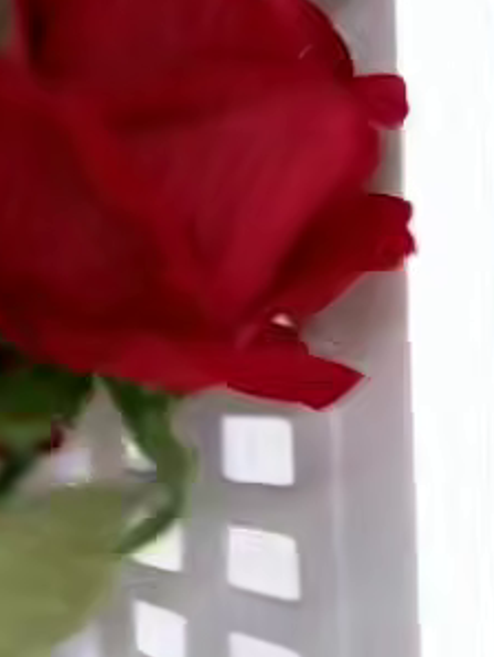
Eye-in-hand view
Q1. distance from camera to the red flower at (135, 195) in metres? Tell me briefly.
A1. Close to 0.110 m.

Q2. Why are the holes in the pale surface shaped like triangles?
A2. They aren't triangles; the holes are roughly square.

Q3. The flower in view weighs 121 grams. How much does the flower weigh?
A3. 121 grams

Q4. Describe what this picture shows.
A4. A close-up of a red flower with green leaves in front of a pale grey or white plastic-looking surface with square holes.

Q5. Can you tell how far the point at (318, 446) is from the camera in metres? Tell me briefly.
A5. Somewhere near 0.175 m.

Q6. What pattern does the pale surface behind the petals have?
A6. It has a grid of squarish openings with rounded corners.

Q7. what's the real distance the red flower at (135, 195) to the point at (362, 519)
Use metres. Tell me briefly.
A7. 0.088 m or so.

